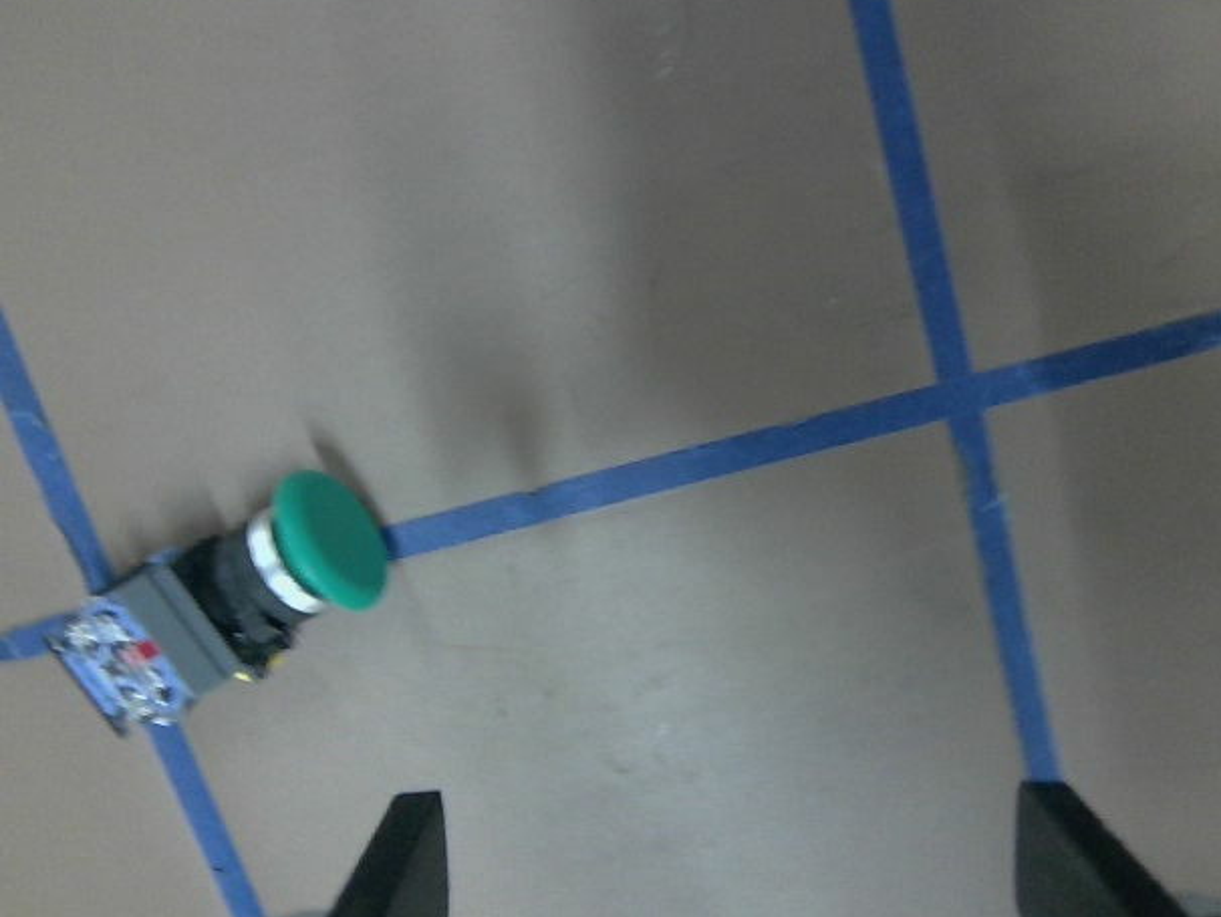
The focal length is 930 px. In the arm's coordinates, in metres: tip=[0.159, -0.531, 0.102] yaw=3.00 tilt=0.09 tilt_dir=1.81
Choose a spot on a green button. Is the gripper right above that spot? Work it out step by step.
Green button: at (329, 541)
Going straight down, the gripper lands at: (684, 604)
Offset right in the picture: about -0.094 m
Offset up in the picture: about 0.024 m
Picture right, in the arm's axes = (cos(yaw), sin(yaw)) = (cos(3.00), sin(3.00)) = (-0.990, 0.141)
Picture up, in the arm's axes = (-sin(yaw), cos(yaw)) = (-0.141, -0.990)
Move = offset right * picture right + offset up * picture up = -0.094 * (-0.990, 0.141) + 0.024 * (-0.141, -0.990) = (0.090, -0.037) m
Target = tip + move = (0.159, -0.531) + (0.090, -0.037) = (0.249, -0.568) m
Length of the move = sqrt(0.090^2 + (-0.037)^2) = 0.097 m
Lined up (within 0.02 m)? 0.097 >= 0.02, so no
